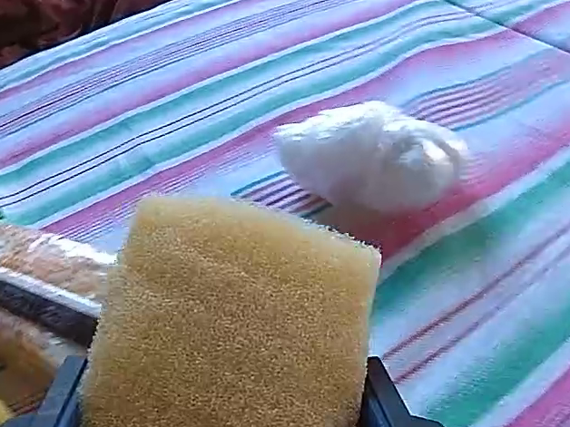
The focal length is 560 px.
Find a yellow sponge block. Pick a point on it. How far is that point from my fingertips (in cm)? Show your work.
Where the fingertips would meet: at (224, 374), depth ≈ 12.9 cm
Yellow sponge block: at (225, 373), depth ≈ 10.2 cm
Ahead = object depth - fingertip depth = 10.2 - 12.9 = -2.7 cm
Right of the fingertips ≈ 0.0 cm
Down from the fingertips ≈ -0.8 cm
Total distance = √(ahead² + right² + down²) = √((-2.7)² + 0.0² + (-0.8)²) = 2.8 cm
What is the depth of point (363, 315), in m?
0.110
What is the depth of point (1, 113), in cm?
34.6
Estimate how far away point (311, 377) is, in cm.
10.3
